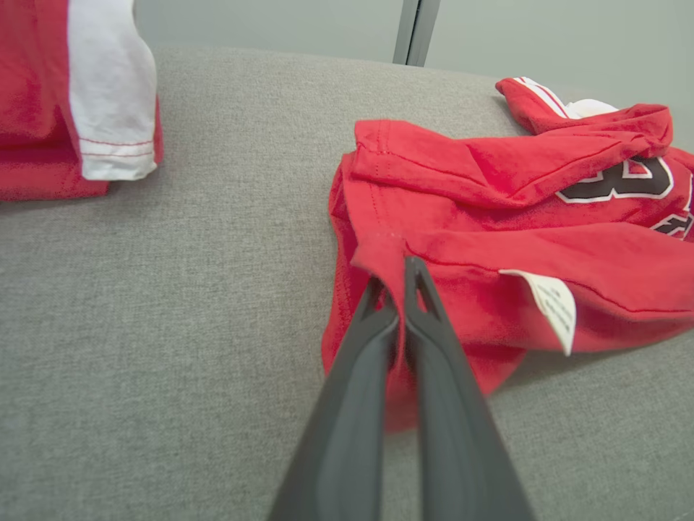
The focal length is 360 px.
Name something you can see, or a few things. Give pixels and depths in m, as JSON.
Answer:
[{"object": "red cloth", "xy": [14, 94], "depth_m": 0.165}]

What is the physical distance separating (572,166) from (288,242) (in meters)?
0.168

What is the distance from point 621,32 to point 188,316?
109.4 cm

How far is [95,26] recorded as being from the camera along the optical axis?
0.152m

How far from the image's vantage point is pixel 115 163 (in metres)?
0.165

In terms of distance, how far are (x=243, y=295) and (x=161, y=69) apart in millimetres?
246

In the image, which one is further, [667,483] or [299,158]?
[299,158]

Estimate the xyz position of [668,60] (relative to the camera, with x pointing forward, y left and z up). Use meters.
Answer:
(0.806, -0.857, 0.538)

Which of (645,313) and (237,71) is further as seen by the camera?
(237,71)

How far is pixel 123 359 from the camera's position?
148 millimetres

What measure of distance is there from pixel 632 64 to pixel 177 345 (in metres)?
1.178

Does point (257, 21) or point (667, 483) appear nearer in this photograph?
point (667, 483)

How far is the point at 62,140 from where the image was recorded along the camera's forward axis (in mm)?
182

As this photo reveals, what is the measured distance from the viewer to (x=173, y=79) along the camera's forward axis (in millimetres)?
293

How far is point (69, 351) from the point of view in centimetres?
14.8

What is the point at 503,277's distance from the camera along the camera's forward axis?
12.8 cm

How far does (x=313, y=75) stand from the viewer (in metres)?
0.335

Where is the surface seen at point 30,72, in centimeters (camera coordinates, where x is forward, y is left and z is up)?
(16.6, 14.3, 8.5)
